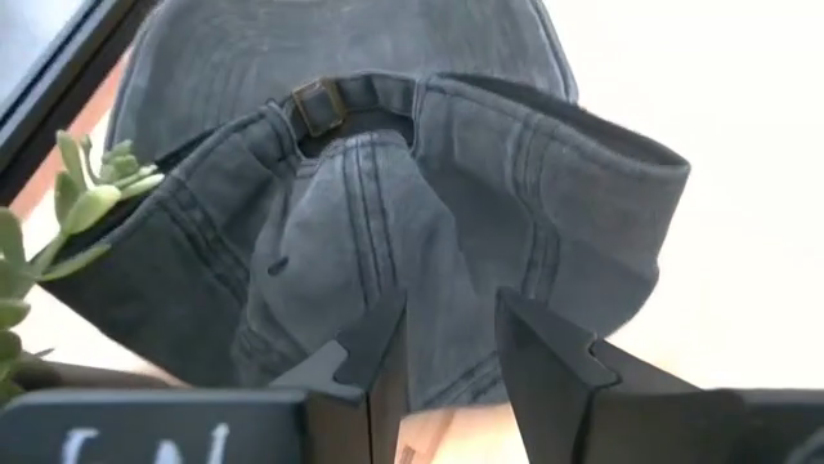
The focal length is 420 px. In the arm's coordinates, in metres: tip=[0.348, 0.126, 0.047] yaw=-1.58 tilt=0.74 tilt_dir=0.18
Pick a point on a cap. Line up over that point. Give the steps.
Cap: at (425, 193)
Going straight down, the gripper lands at: (463, 329)
Error right in the image ≈ -0.010 m
Error up in the image ≈ 0.045 m
Image right, in the arm's axes = (cos(yaw), sin(yaw)) = (cos(-1.58), sin(-1.58)) = (-0.009, -1.000)
Image up, in the arm's axes = (-sin(yaw), cos(yaw)) = (1.000, -0.009)
Move = error right × image right + error up × image up = -0.010 × (-0.009, -1.000) + 0.045 × (1.000, -0.009) = (0.045, 0.010) m
New position = tip + move = (0.348, 0.126) + (0.045, 0.010) = (0.393, 0.136) m
Length of the move = √(0.045² + 0.010²) = 0.046 m
Already lined up (within 0.02 m)? 0.046 ≥ 0.02, so no
